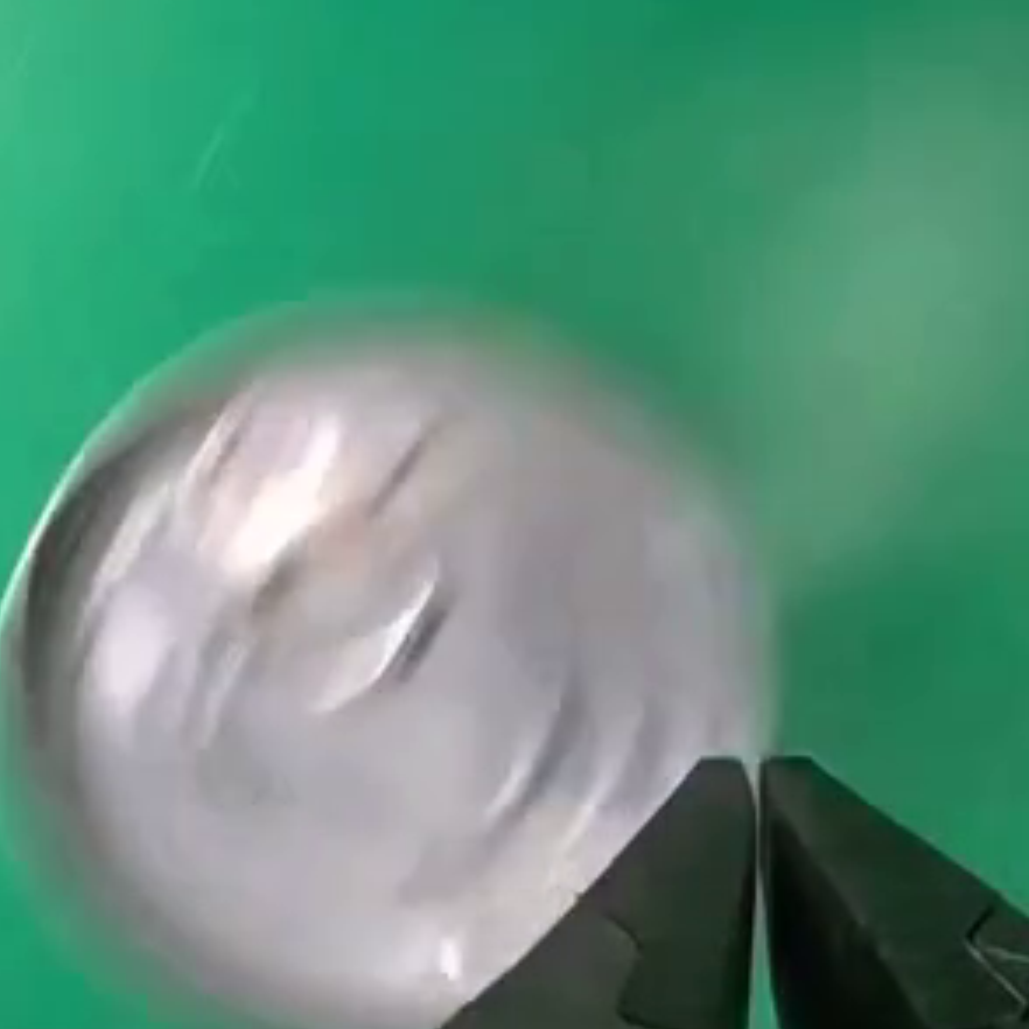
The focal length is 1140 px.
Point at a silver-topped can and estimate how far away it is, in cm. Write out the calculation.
Position in the image: (260, 789)
Edge pixels: (75, 891), (629, 413)
Apparent size = sqrt((629 - 75)^2 + (891 - 413)^2) = 732 px
True size ≈ 10.5 cm
Depth = focal length * true size / apparent size = 1140 * 10.5 / 732 = 16.4 cm
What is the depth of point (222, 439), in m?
0.151
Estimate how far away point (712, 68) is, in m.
0.146
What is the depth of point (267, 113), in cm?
14.4
